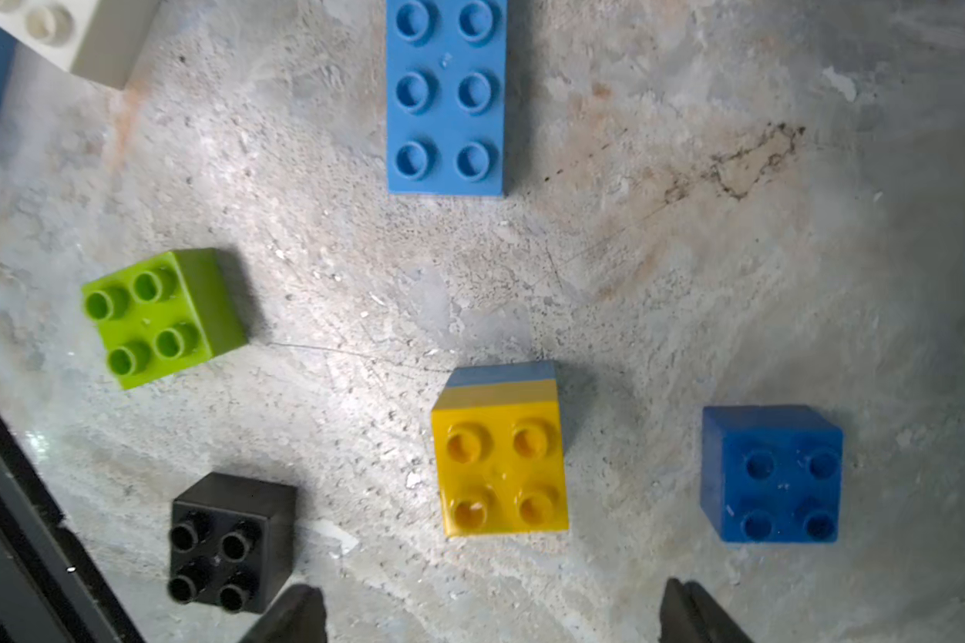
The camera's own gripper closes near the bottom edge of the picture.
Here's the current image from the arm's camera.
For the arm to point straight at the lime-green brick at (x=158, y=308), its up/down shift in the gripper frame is 2.2cm up.
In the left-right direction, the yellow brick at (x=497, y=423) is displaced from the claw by 0.3cm to the right.
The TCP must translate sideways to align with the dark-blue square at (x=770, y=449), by 7.7cm to the right.
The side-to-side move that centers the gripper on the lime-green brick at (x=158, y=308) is 9.5cm to the left.
